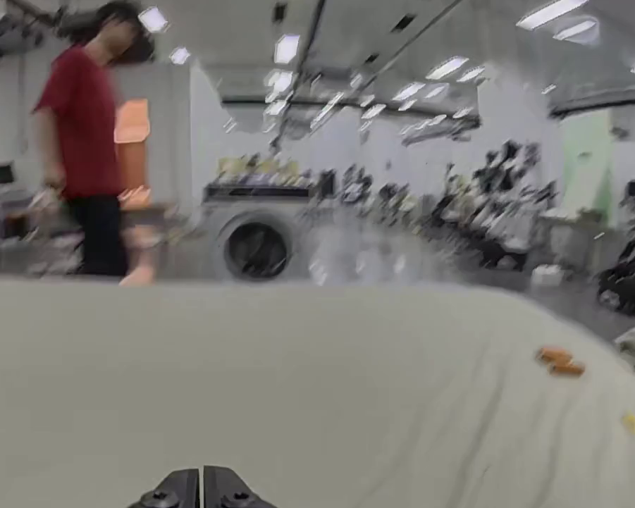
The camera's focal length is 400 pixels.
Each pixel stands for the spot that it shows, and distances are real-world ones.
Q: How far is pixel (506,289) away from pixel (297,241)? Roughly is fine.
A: Roughly 2.6m.
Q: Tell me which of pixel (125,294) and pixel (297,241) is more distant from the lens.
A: Pixel (297,241).
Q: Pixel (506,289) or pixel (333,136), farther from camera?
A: Pixel (333,136).
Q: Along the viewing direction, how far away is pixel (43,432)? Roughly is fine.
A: Roughly 0.3m.
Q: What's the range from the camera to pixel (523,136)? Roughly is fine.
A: Roughly 6.5m.
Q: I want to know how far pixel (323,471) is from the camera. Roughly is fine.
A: Roughly 0.4m.
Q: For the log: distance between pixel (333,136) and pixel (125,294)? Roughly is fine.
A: Roughly 7.5m.
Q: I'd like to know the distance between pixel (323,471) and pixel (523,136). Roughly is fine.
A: Roughly 7.5m.
